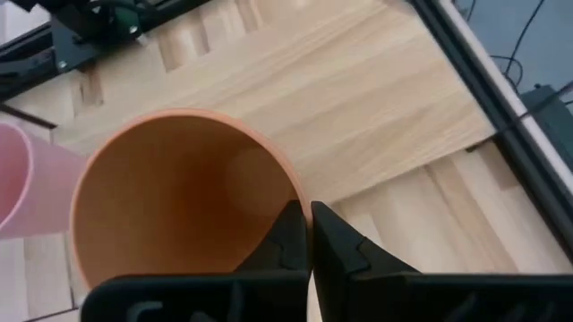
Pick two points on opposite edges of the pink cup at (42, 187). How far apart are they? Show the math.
True size ≈ 6.6 cm
Endpoints: (42, 140), (42, 233)
Apparent size = 233 - 140 = 93 px
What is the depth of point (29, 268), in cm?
34.6
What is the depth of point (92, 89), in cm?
38.8
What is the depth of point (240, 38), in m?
0.311
